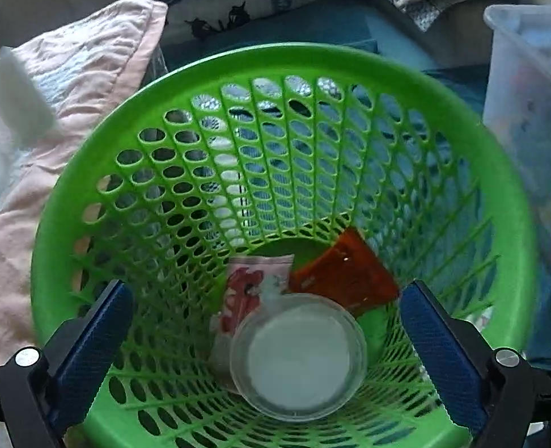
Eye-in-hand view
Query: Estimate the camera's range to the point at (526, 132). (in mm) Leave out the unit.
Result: 377
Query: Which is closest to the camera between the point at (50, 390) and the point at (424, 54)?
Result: point at (50, 390)
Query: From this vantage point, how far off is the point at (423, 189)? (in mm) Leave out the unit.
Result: 235
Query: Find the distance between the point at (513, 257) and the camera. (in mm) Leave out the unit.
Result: 140
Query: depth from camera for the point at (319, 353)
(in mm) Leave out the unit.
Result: 267
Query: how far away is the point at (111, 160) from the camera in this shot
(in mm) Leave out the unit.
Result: 208
